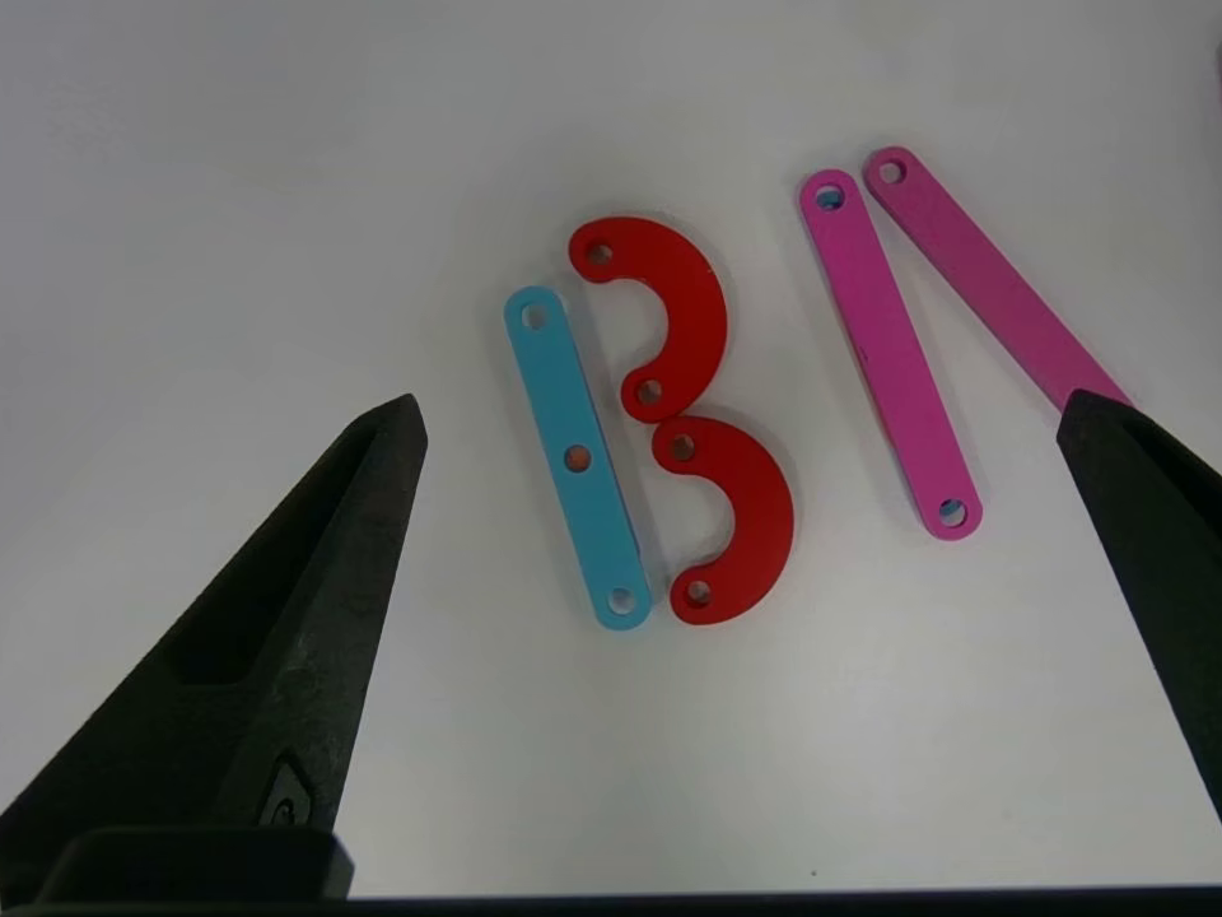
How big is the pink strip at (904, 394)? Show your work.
Actual size ~ 13.3 cm
Opposite edges: (818, 174), (961, 538)
Size in the image = sqrt((961 - 818)**2 + (538 - 174)**2) = 391 px
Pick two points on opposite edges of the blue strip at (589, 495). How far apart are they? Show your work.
Actual size ~ 11.9 cm
Opposite edges: (525, 289), (631, 627)
Size in the image = sqrt((631 - 525)**2 + (627 - 289)**2) = 354 px
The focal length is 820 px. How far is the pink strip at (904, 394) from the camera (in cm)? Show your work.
Depth = focal length * actual size / size in the image = 820 * 13.3 / 391 = 27.9 cm
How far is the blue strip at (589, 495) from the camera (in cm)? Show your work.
Depth = focal length * actual size / size in the image = 820 * 11.9 / 354 = 27.6 cm
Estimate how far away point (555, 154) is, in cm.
28.9
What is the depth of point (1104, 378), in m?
0.28
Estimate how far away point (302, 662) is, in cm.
8.0
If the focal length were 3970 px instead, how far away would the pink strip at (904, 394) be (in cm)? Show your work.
Depth = focal length * actual size / size in the image = 3970 * 13.3 / 391 = 135.0 cm
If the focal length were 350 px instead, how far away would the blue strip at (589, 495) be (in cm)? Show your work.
Depth = focal length * actual size / size in the image = 350 * 11.9 / 354 = 11.8 cm
